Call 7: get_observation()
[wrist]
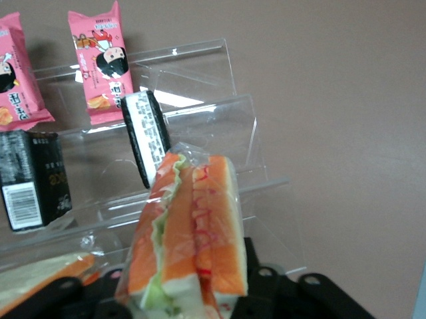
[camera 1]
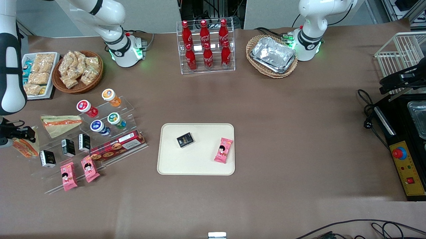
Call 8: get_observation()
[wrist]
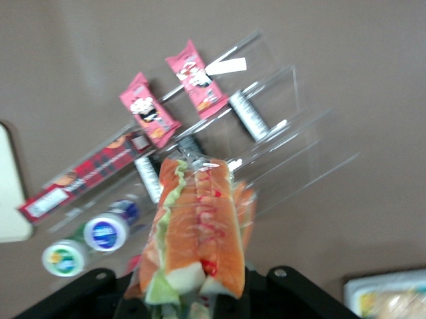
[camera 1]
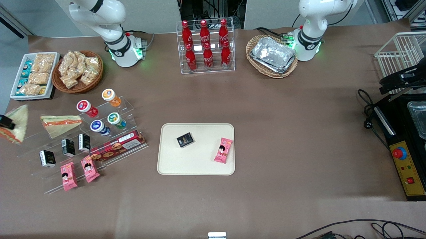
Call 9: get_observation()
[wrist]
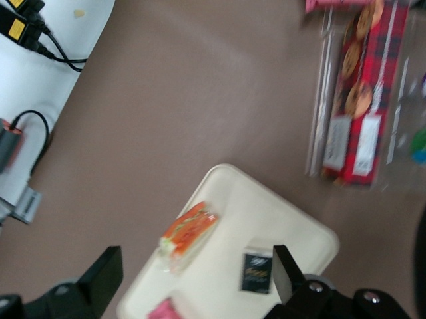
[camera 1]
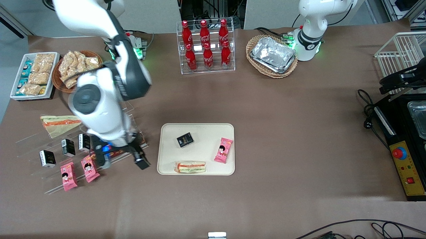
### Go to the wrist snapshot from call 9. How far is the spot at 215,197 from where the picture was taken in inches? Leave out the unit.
18.3

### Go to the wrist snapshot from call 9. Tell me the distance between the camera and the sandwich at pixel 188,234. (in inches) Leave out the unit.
15.7

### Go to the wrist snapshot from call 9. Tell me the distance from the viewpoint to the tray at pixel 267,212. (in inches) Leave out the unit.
18.0

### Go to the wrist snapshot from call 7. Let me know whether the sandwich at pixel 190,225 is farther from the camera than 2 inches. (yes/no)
Yes.

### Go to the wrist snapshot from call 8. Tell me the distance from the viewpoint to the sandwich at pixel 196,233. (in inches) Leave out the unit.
4.3

